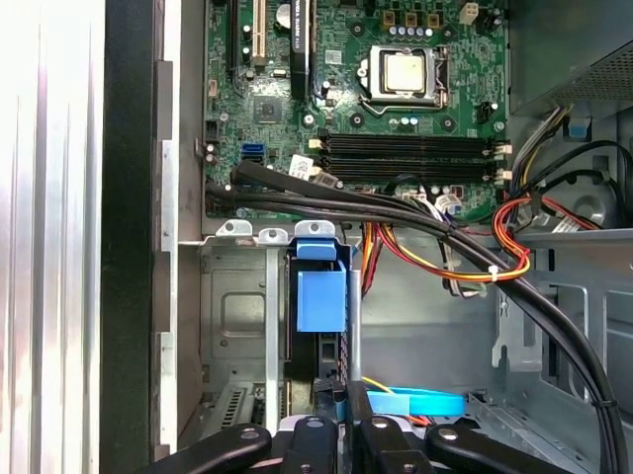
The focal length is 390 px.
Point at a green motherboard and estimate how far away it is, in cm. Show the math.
Pixel: (251, 108)
Edges: (206, 91), (505, 91)
Span in the image = 505 − 206 = 299 px
Physical span ≈ 24.7 cm
Distance from the camera = focal length × physical span / span in the image = 390 × 24.7 / 299 = 32.2 cm
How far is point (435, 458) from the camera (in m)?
0.097
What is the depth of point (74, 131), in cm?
31.7
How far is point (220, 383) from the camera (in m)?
0.313
